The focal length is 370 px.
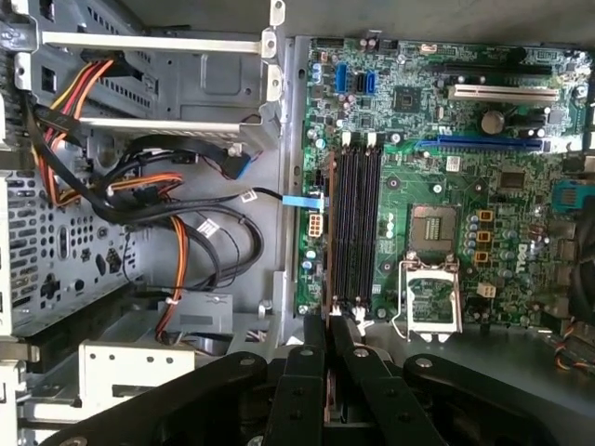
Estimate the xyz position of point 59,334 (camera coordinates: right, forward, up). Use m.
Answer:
(-0.139, 0.211, -0.062)

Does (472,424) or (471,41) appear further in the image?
(471,41)

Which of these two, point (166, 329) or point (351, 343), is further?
point (166, 329)

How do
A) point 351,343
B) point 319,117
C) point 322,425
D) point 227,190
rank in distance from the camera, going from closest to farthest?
point 322,425 → point 351,343 → point 319,117 → point 227,190

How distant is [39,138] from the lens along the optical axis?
0.176 m

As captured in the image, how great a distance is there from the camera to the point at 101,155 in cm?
26.9

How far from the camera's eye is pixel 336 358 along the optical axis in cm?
12.8

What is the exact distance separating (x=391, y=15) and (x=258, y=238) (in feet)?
0.684

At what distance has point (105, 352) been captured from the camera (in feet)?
0.618

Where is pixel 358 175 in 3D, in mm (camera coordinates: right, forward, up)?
(52, 319, 45)

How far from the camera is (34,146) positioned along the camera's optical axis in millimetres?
176

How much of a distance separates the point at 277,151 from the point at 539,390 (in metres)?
0.269

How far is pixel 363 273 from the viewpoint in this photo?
326 millimetres

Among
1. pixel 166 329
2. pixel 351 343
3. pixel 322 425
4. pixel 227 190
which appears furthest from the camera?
pixel 227 190

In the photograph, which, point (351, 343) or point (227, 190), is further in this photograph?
point (227, 190)

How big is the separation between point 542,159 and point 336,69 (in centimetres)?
19.8

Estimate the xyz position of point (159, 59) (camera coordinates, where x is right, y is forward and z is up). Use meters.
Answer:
(-0.121, 0.318, 0.146)

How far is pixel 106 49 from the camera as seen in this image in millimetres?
183

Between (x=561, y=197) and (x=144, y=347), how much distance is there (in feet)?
1.139

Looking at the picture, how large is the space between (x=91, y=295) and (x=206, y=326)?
8.8cm

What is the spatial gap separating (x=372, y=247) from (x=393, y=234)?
2.3 centimetres

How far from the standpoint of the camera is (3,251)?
0.578 ft

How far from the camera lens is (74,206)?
9.63 inches
